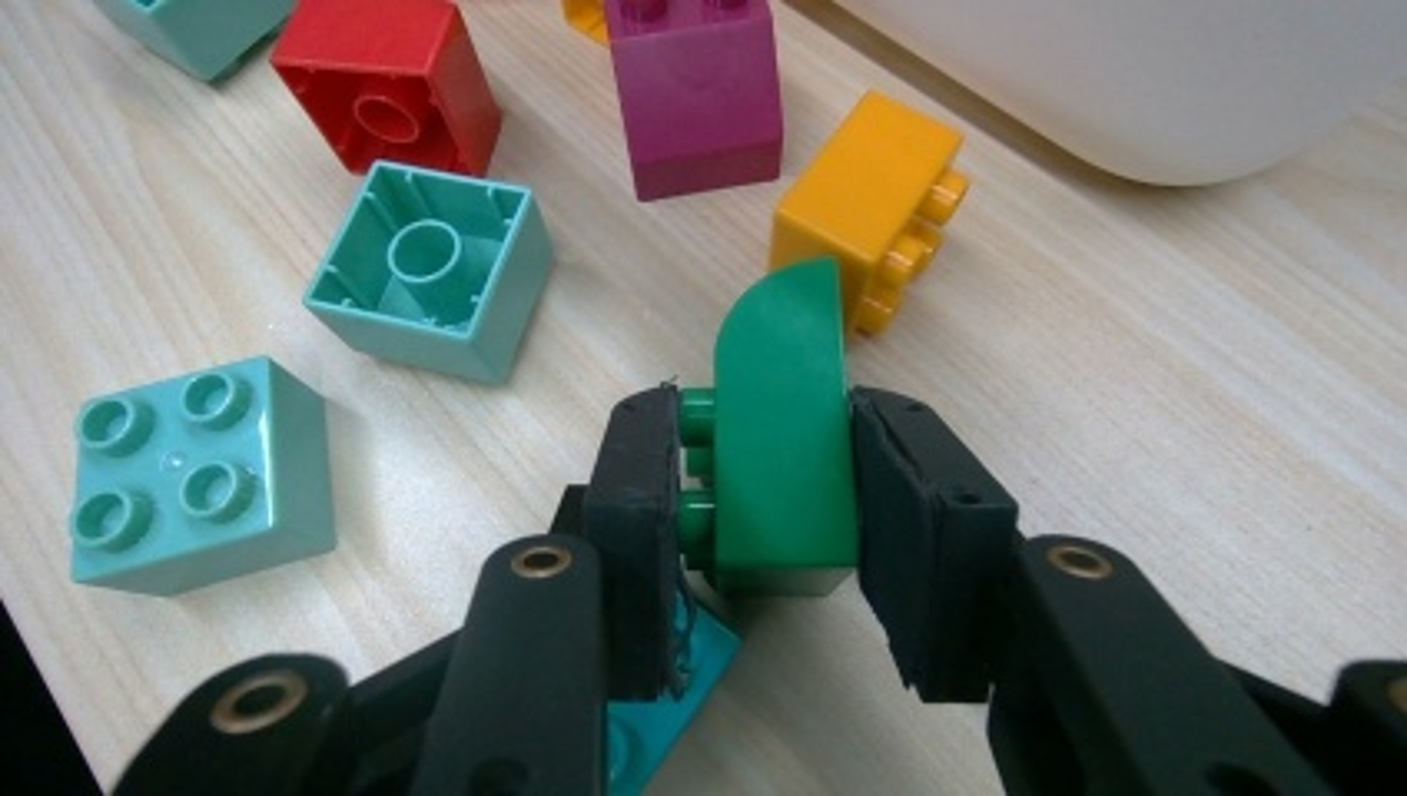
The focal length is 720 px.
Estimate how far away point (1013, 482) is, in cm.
13.0
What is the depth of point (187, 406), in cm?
11.6
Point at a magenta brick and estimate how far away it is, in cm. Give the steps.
Location: (691, 44)
Endpoints: (623, 101), (778, 84)
Apparent size = √((778 − 623)² + (101 − 84)²) = 156 px
Real size ≈ 3.0 cm
Depth = focal length × real size / apparent size = 720 × 3.0 / 156 = 13.8 cm
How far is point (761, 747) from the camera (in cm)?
11.5
